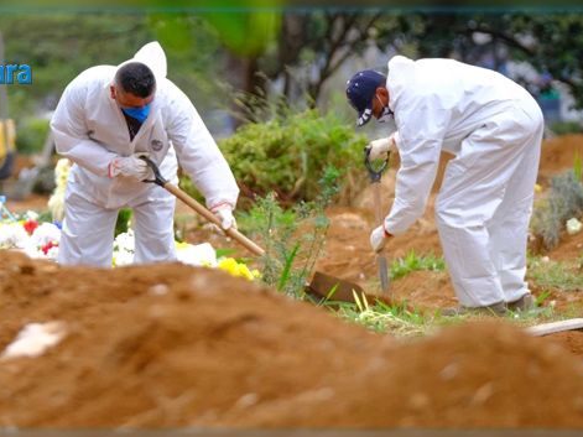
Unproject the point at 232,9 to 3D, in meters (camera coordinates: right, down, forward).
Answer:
(-0.10, -0.35, 4.37)

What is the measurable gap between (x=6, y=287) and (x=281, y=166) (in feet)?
37.1

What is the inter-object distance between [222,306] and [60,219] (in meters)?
10.1

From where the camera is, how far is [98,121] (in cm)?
1331

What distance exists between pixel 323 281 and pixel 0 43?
55.2 ft

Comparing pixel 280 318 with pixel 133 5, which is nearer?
pixel 133 5

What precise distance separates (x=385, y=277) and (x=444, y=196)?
1.07 meters

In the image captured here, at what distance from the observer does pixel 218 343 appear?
7.60 meters

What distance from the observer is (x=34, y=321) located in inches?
348

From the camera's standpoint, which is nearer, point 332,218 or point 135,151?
point 135,151

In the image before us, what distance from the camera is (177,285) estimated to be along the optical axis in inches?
342

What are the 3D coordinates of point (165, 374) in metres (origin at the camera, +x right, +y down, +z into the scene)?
(-0.36, 0.44, 7.39)

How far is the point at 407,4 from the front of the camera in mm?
6508

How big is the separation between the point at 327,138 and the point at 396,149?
5.47m

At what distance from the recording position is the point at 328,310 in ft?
45.7

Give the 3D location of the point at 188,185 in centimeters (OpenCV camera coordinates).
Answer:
(-78, -25, 1999)

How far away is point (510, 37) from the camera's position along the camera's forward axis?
107 feet

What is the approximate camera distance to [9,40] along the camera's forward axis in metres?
46.5

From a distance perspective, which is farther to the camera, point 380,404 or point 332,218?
point 332,218

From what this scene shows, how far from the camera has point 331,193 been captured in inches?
568

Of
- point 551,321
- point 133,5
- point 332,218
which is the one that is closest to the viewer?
point 133,5

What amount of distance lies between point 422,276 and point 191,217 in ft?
12.6

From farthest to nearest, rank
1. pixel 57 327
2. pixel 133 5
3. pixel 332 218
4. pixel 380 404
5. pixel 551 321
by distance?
1. pixel 332 218
2. pixel 551 321
3. pixel 57 327
4. pixel 380 404
5. pixel 133 5
